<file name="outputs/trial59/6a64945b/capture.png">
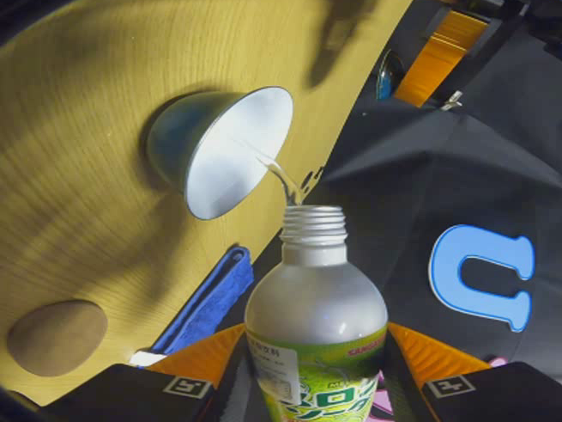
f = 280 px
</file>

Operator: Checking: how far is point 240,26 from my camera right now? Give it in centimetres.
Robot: 12.2
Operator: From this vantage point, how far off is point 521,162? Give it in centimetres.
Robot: 45.9
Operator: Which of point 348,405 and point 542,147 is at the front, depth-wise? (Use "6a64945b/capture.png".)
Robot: point 348,405
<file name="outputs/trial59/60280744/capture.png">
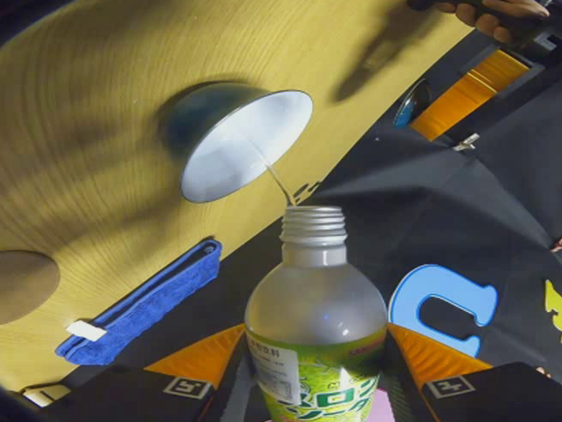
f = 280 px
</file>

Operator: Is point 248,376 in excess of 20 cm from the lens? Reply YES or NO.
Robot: NO.
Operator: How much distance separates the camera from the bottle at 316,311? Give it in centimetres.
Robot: 9.5
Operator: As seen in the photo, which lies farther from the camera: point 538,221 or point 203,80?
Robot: point 538,221
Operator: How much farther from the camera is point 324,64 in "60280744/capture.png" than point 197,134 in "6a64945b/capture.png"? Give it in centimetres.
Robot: 9.1
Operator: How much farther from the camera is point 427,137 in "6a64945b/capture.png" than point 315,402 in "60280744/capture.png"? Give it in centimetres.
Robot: 47.6
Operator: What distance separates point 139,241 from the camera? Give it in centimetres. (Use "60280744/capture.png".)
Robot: 20.8
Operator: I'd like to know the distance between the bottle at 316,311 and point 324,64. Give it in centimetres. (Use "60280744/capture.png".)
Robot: 20.9
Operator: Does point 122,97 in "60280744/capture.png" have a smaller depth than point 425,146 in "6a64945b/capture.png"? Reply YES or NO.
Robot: YES.
